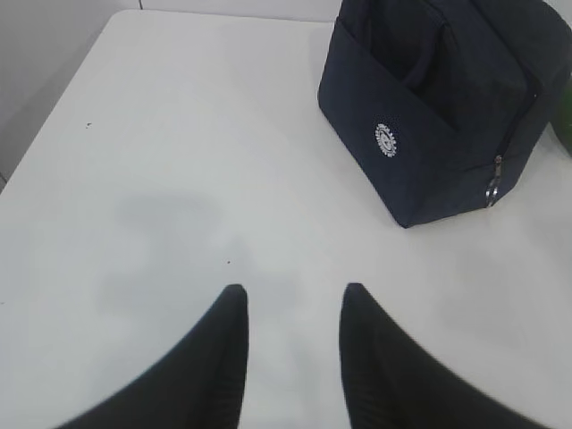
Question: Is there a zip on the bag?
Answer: Yes, a zip pull hangs from the bag.

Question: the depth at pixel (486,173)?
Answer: 33.3 centimeters.

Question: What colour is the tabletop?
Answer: The tabletop is white.

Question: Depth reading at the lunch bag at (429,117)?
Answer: 31.3 centimeters.

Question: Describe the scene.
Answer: A dark navy fabric bag with a round pale emblem rests at the upper right of a mostly empty white surface. A bit of something green shows behind it at the right edge. Two dark gripper fingers reach in from the bottom of the view.

